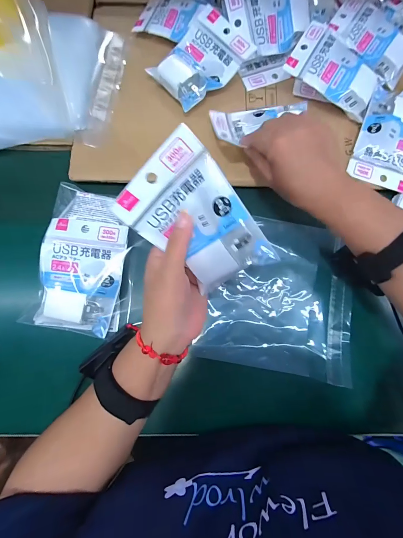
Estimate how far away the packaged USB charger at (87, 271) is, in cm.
32.8
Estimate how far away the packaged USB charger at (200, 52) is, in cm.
38.2
